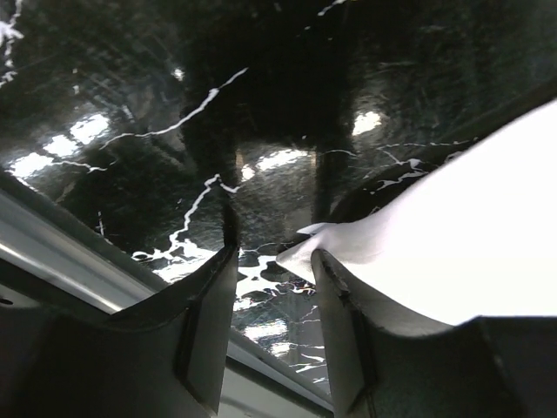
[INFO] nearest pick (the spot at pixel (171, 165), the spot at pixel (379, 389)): The spot at pixel (379, 389).
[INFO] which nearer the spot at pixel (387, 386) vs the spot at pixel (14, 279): The spot at pixel (387, 386).
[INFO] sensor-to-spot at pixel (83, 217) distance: 13.2 centimetres.
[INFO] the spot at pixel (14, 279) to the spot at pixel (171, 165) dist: 11.1 centimetres.
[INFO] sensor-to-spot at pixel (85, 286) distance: 17.5 centimetres.
